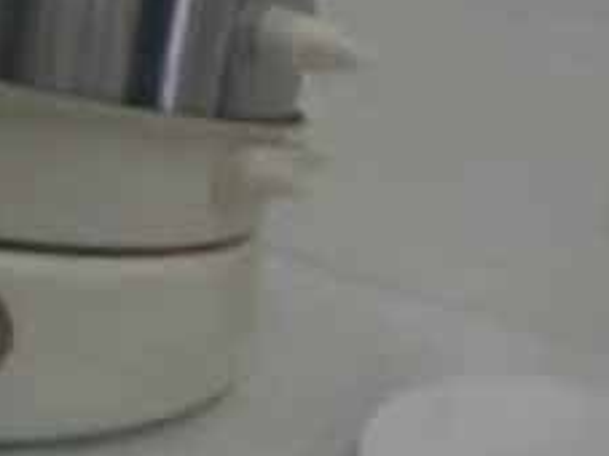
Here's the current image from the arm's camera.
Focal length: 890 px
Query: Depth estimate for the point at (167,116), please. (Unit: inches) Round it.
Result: The camera is 14 in from the point at (167,116).
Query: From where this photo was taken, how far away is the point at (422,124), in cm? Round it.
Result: Its depth is about 74 cm.
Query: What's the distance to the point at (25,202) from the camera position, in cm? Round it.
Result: 36 cm.
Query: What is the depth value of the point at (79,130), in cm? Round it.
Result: That's 36 cm.
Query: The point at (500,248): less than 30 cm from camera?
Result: Nope.
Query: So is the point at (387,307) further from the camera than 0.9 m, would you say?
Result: Nope.
